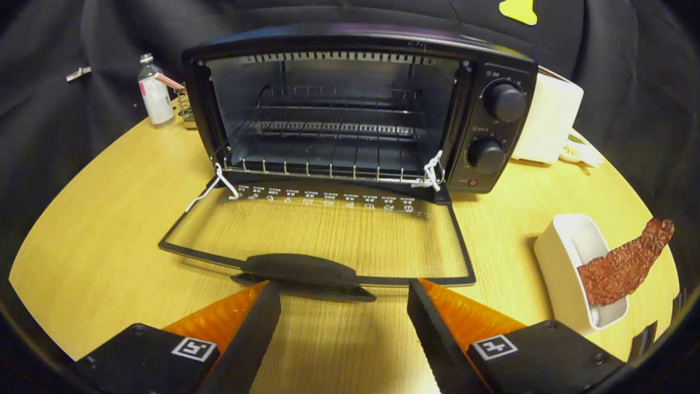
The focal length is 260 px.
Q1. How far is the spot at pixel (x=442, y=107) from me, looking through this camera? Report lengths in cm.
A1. 23.0

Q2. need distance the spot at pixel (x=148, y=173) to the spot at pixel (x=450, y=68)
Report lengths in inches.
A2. 17.2

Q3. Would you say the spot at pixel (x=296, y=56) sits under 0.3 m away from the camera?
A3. Yes.

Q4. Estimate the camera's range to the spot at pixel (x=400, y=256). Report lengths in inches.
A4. 9.4

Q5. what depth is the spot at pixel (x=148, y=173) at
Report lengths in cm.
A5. 32.9

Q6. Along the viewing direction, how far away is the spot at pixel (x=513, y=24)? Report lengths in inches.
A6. 20.4

